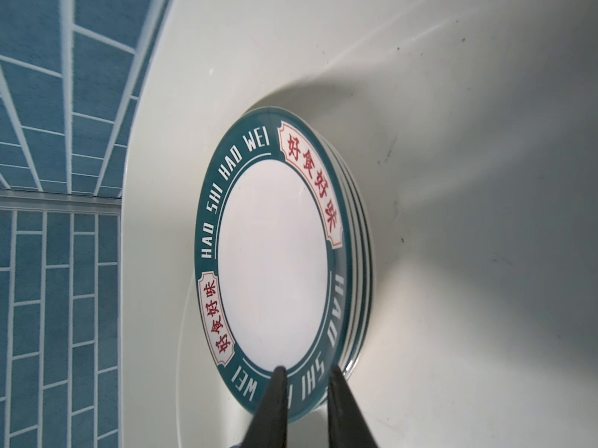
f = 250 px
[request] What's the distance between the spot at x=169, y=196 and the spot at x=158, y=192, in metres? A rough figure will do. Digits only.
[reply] 0.01
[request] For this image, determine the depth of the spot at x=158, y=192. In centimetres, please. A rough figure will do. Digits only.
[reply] 23
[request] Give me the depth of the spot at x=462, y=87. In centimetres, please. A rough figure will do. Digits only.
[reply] 10
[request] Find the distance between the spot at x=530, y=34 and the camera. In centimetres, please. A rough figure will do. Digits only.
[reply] 9
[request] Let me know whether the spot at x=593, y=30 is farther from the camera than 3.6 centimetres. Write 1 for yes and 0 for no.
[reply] 1
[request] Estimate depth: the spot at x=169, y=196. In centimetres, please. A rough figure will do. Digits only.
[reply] 23
